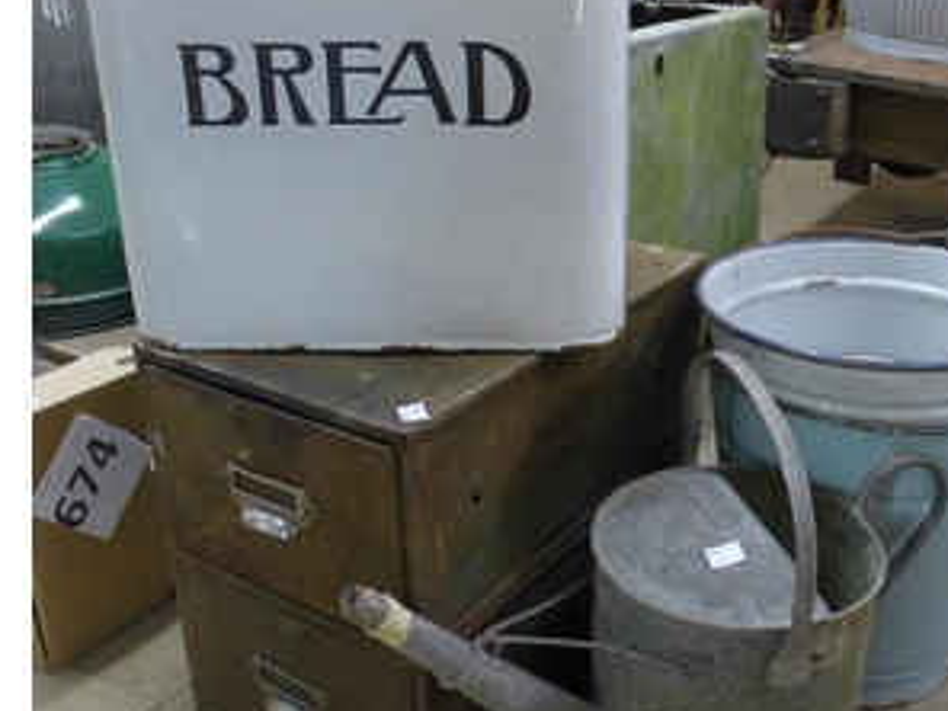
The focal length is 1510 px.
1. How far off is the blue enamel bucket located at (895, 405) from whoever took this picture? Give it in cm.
116.8 cm.
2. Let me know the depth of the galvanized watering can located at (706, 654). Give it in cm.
102.9 cm.
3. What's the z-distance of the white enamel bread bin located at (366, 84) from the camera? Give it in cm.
101.6 cm.
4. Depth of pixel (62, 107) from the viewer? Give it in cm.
183.0 cm.
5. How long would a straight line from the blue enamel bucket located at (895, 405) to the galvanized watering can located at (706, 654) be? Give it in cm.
26.6 cm.
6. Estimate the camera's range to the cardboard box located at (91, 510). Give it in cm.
132.0 cm.
